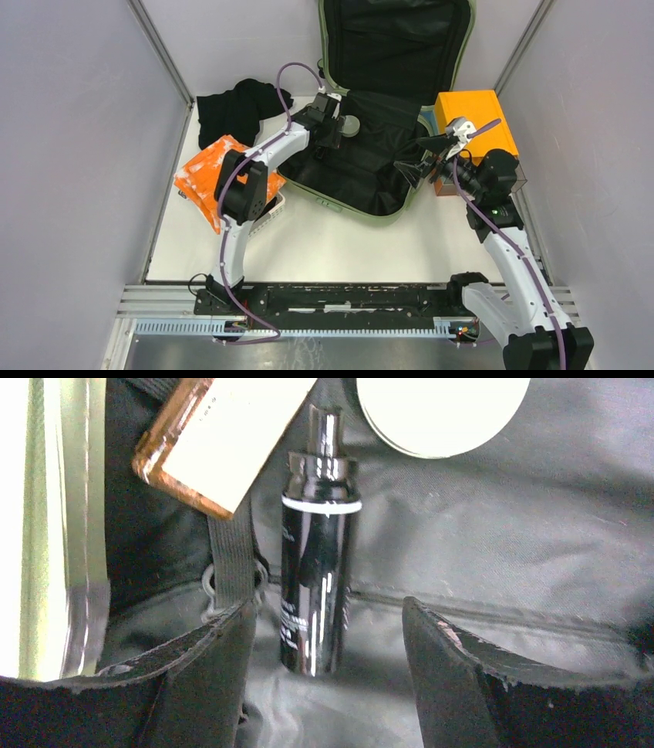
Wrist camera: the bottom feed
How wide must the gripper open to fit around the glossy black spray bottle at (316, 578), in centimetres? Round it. around 3 centimetres
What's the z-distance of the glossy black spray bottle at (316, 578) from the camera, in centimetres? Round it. around 16 centimetres
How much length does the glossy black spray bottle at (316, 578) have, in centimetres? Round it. around 13 centimetres
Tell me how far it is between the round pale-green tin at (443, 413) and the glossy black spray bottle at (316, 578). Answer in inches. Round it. around 4 inches
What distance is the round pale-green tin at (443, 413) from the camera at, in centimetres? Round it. around 15 centimetres
